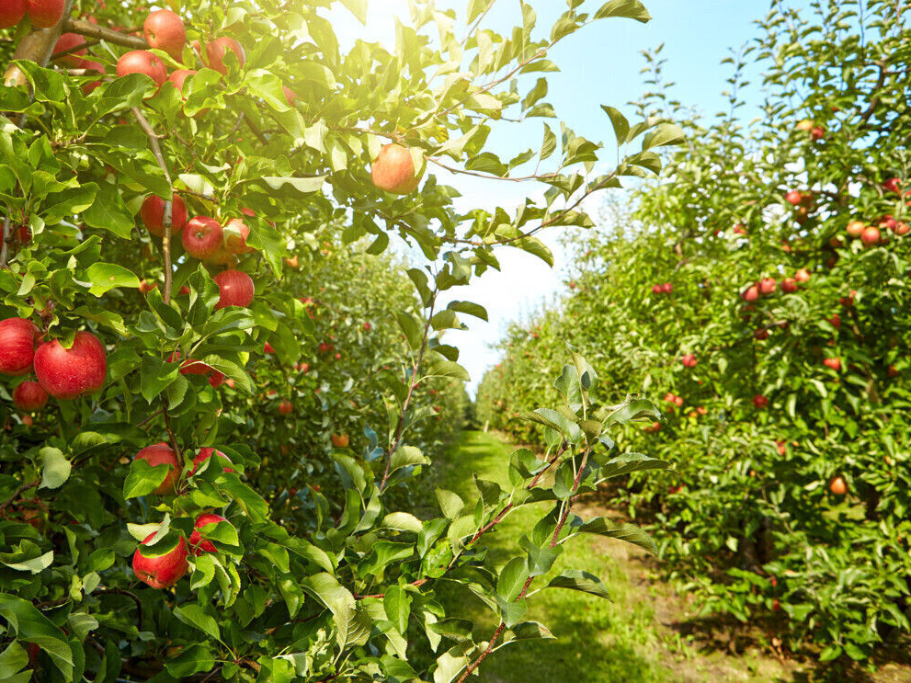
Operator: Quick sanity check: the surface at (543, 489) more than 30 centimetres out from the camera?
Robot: yes
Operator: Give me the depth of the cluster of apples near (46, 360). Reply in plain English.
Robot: From the lens, the cluster of apples near (46, 360) is about 62.7 centimetres away.
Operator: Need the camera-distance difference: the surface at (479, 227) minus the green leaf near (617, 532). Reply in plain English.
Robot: Relative to the camera, the surface at (479, 227) is deeper than the green leaf near (617, 532) by 16.4 centimetres.
